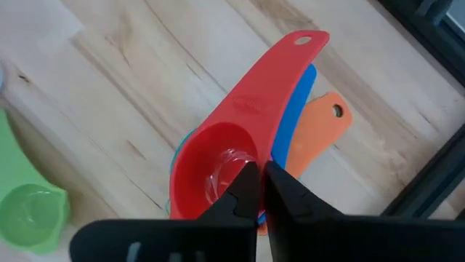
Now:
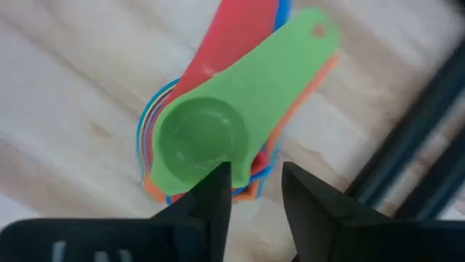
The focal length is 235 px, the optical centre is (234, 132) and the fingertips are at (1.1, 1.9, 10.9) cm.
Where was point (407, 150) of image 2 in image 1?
[416, 212]
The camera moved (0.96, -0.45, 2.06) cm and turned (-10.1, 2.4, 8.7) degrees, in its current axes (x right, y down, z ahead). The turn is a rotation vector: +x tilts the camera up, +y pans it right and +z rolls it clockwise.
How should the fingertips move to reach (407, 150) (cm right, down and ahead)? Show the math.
In image 1: (416, 212)
Lens distortion: small
With the camera's turn undone = (416, 212) rotated by (10.1, -2.4, -8.7) degrees = (402, 141)
Disparity in y = 141 - 150 = -9 px, too small to triangulate
Estimated depth ≈ 19.8 cm
Right of the camera ≈ 14.8 cm
Down from the camera ≈ 1.5 cm
From the fingertips = (right, down, depth) - fingertips = (14.8, 1.5, 19.8) - (1.1, 1.9, 10.9) = (13.7, -0.4, 8.9) cm
Between the fingers? no
